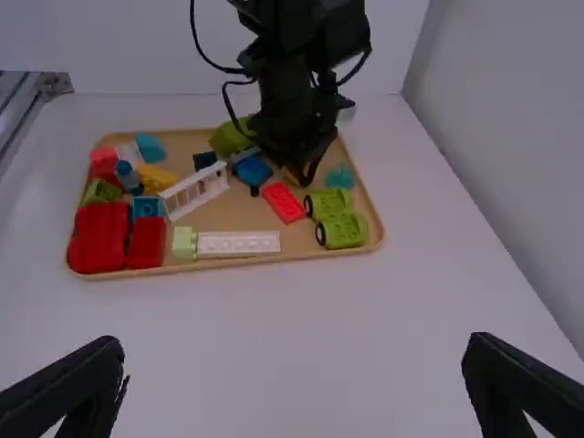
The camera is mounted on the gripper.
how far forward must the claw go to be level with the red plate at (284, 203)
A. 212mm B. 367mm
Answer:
B
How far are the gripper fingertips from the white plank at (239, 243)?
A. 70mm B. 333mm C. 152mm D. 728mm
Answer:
B
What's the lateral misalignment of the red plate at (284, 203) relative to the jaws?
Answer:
left: 14mm
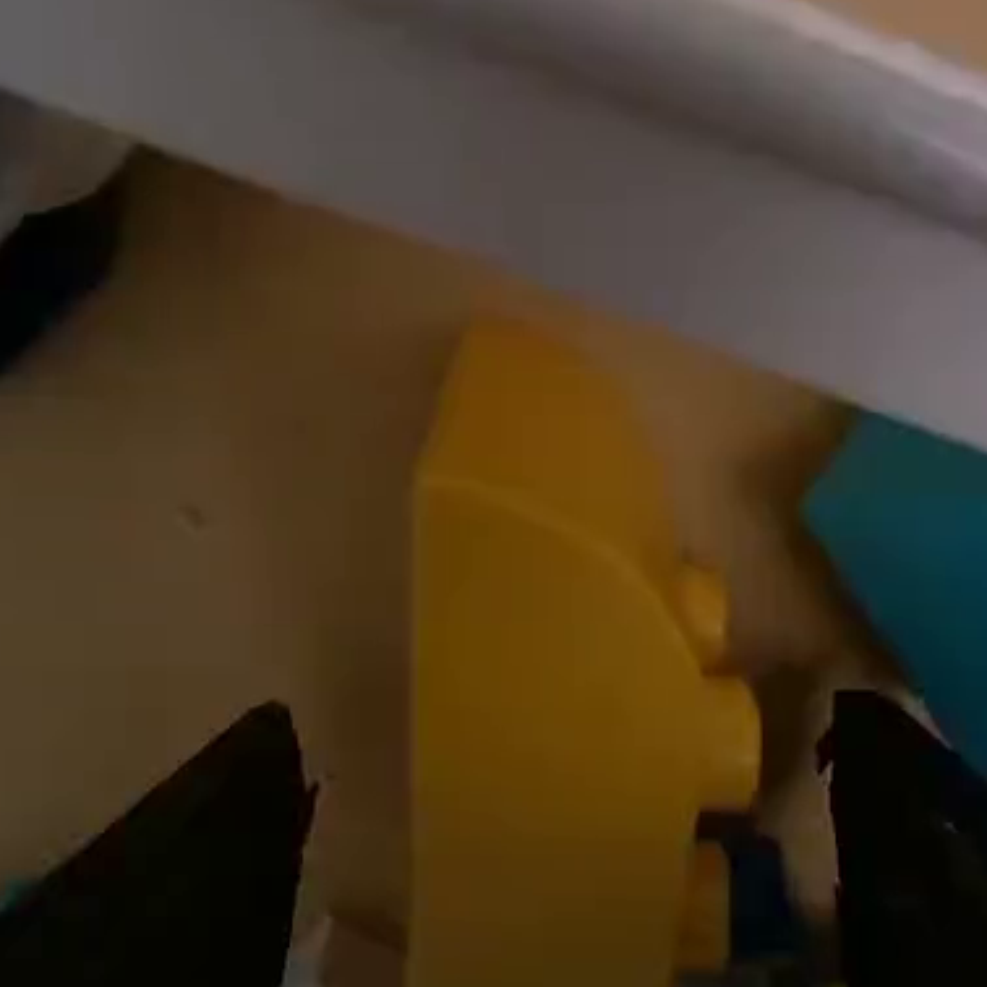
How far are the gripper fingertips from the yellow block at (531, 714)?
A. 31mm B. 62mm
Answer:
A
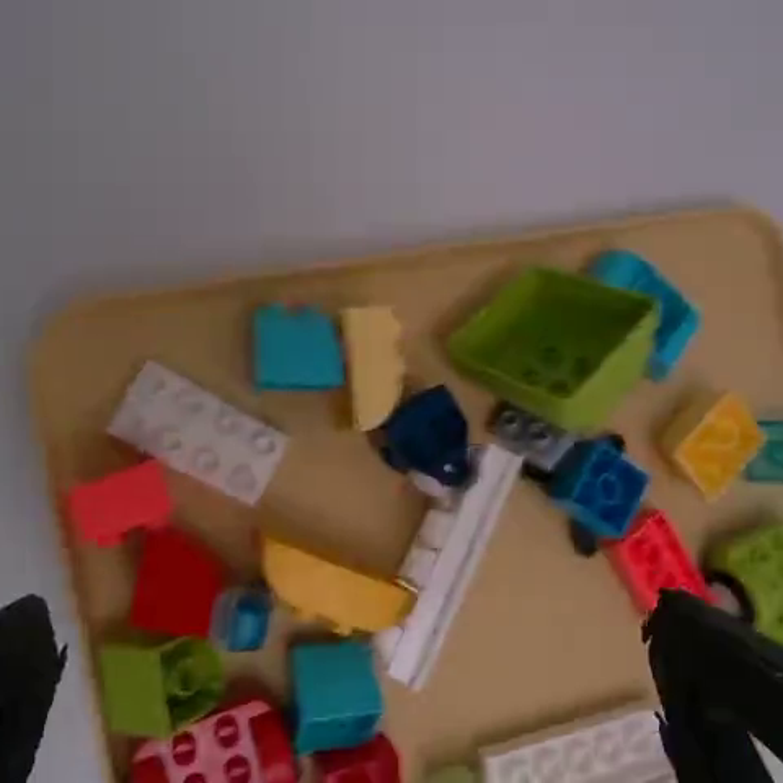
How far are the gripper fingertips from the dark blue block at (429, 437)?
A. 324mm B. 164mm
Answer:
B
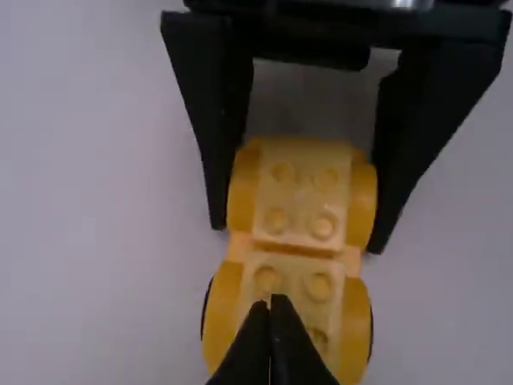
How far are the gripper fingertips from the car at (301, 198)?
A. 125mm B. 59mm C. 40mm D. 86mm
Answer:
C
